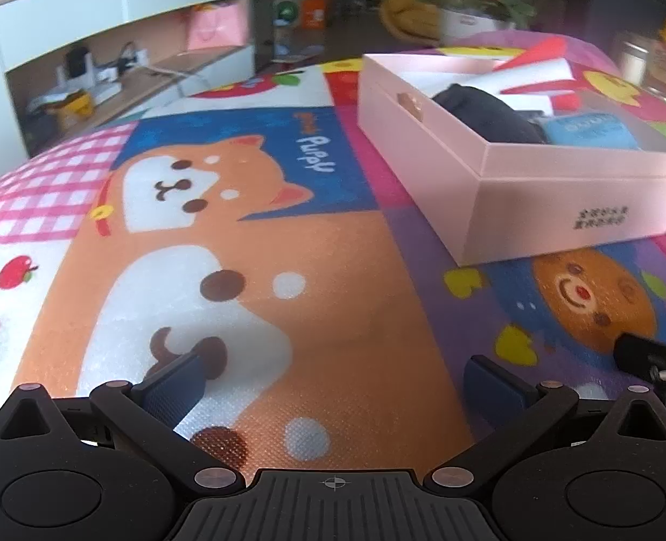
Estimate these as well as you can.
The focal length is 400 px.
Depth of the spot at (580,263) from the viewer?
203 mm
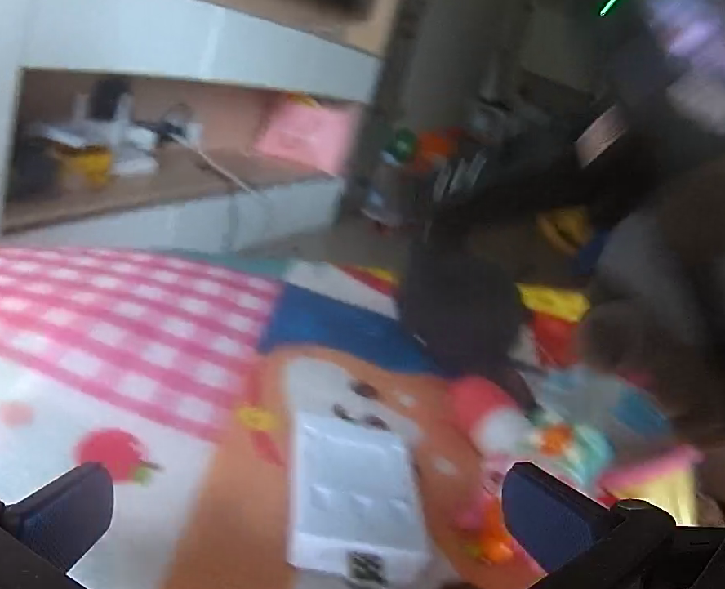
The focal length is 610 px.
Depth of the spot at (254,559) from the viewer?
192 mm
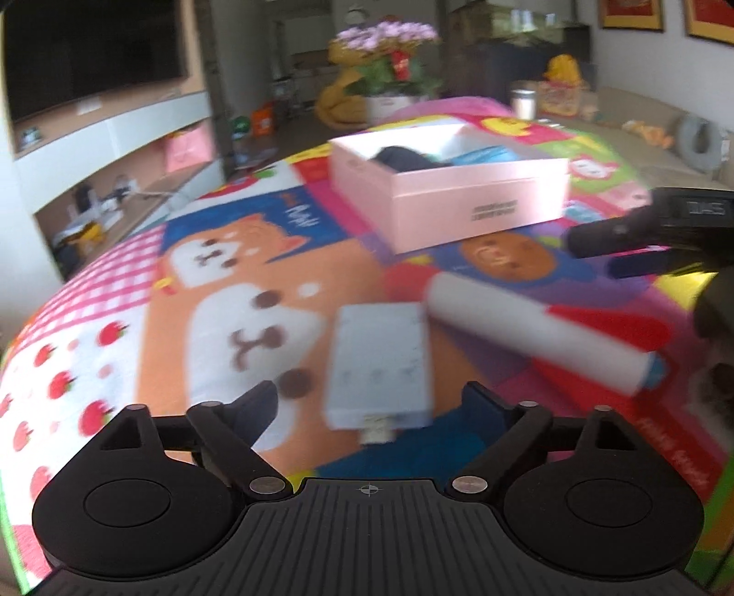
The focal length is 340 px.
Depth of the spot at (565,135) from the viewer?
598 mm
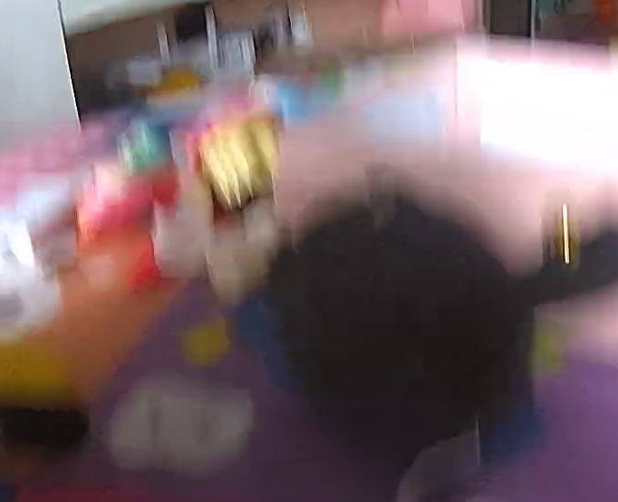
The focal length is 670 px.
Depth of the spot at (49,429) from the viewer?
185 mm
